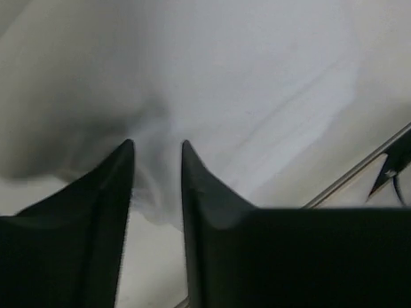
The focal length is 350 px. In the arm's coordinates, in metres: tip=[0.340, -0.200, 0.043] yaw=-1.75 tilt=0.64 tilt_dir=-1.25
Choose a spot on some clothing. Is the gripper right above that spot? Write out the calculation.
Clothing: pixel (223, 50)
Where the gripper would land: (127, 115)
Gap right in the image ≈ 0.056 m
Gap up in the image ≈ 0.020 m
Image right, in the arm's axes = (cos(yaw), sin(yaw)) = (cos(-1.75), sin(-1.75)) = (-0.178, -0.984)
Image up, in the arm's axes = (-sin(yaw), cos(yaw)) = (0.984, -0.178)
Move = gap right × image right + gap up × image up = 0.056 × (-0.178, -0.984) + 0.020 × (0.984, -0.178) = (0.010, -0.059) m
Target = tip + move = (0.340, -0.200) + (0.010, -0.059) = (0.350, -0.259) m
Length of the move = √(0.010² + (-0.059)²) = 0.060 m
Lined up (within 0.02 m)? 0.060 ≥ 0.02, so no
